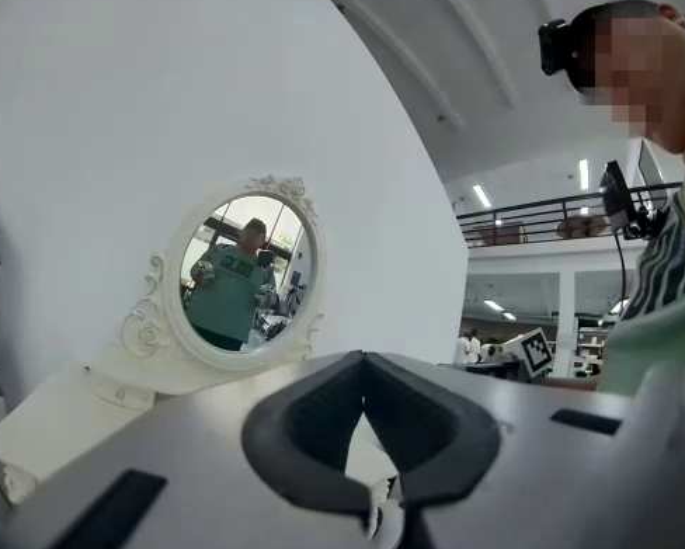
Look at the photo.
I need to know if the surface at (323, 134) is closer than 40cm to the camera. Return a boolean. false
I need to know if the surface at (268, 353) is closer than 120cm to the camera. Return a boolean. true
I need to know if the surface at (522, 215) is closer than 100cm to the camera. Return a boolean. false
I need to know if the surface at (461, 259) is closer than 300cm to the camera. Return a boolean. true
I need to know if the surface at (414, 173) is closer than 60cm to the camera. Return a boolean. false
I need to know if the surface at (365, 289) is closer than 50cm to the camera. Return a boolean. false
